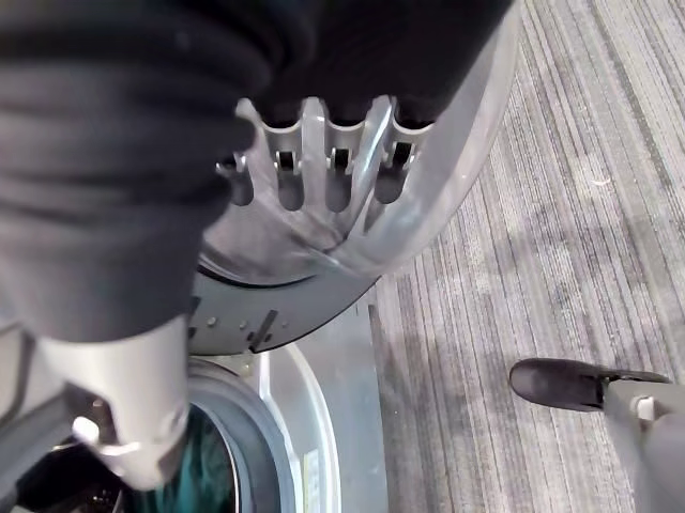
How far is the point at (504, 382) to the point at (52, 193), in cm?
about 65.0 centimeters

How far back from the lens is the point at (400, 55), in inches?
about 2.9 inches

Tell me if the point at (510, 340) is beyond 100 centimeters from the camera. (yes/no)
no

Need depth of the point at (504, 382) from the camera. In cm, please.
about 57.5 centimeters

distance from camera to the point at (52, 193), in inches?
about 2.0 inches

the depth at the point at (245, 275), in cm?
about 20.7 centimeters

